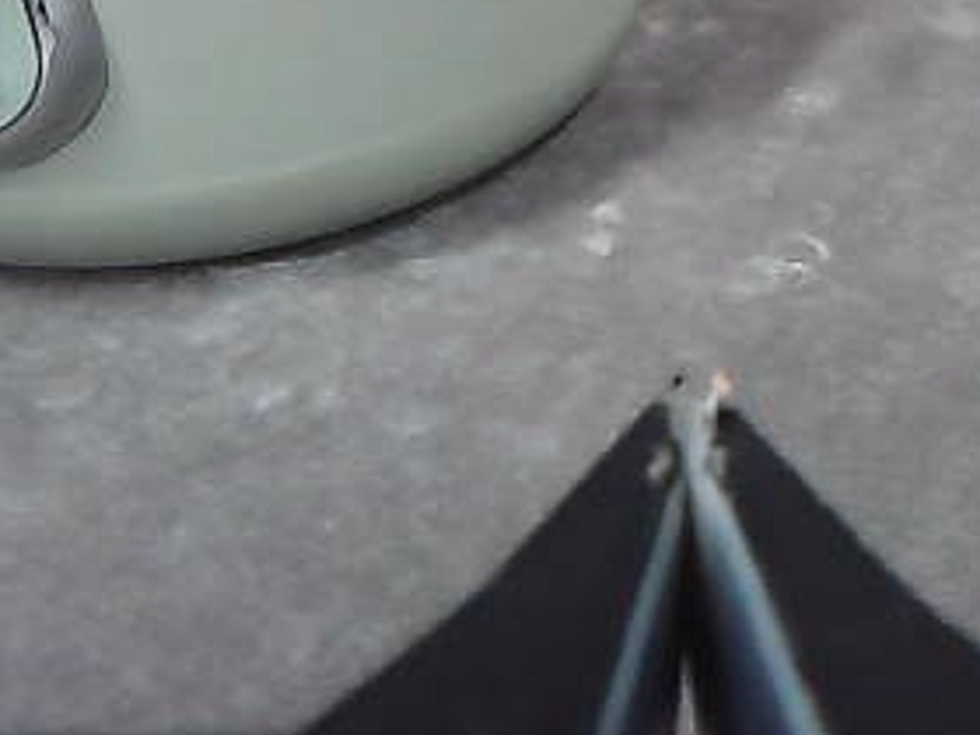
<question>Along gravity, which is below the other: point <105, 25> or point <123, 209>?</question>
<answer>point <123, 209></answer>
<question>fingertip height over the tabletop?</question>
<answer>5.0 inches</answer>
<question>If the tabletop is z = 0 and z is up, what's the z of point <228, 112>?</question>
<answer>1.9 inches</answer>
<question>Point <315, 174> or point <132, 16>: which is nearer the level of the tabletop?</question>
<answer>point <315, 174></answer>
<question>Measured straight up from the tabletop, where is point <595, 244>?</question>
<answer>0.0 inches</answer>
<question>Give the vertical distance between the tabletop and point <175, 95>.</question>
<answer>2.1 inches</answer>
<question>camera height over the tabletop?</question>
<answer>8.6 inches</answer>
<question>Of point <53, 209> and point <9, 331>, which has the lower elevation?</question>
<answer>point <9, 331></answer>
